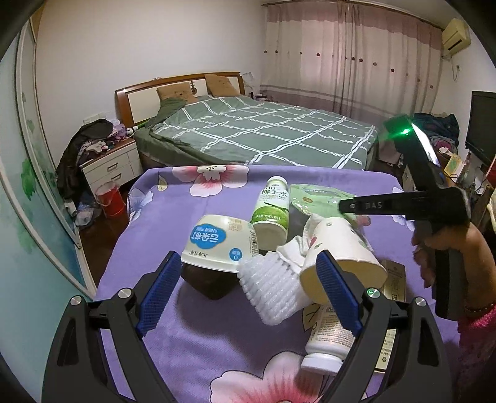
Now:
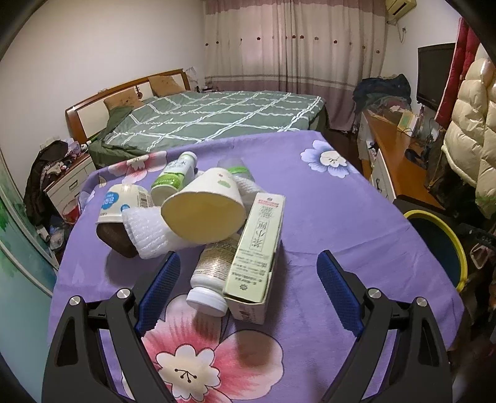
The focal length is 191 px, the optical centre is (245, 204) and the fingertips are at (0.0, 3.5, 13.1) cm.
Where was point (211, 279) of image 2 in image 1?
[338, 347]
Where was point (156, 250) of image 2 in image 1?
[287, 314]
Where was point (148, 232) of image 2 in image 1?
[278, 295]
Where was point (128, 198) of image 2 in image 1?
[238, 239]
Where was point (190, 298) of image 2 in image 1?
[310, 364]
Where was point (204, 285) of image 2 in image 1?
[332, 353]
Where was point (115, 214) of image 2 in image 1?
[222, 261]
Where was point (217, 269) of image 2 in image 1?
[341, 336]
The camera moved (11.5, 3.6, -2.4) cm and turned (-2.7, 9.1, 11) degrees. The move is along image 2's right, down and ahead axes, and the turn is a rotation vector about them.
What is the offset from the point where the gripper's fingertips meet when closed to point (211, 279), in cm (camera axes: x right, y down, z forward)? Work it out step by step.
Same point in image 1: (338, 347)
Lens distortion: too large to triangulate
Depth by eye ≈ 15.9 cm
Right of the camera ≈ -3.1 cm
Down from the camera ≈ 6.7 cm
Offset = (right, down, depth) - fingertips = (-3.1, 6.7, 15.9) - (0.0, 3.5, 13.1) = (-3.1, 3.2, 2.8) cm
Between the fingers? no
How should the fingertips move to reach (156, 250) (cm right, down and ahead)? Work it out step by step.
Same point in image 1: (287, 314)
Lens distortion: too large to triangulate
Depth by eye ≈ 16.9 cm
Right of the camera ≈ -8.8 cm
Down from the camera ≈ 4.5 cm
Offset = (right, down, depth) - fingertips = (-8.8, 4.5, 16.9) - (0.0, 3.5, 13.1) = (-8.8, 1.0, 3.8) cm
Between the fingers? no
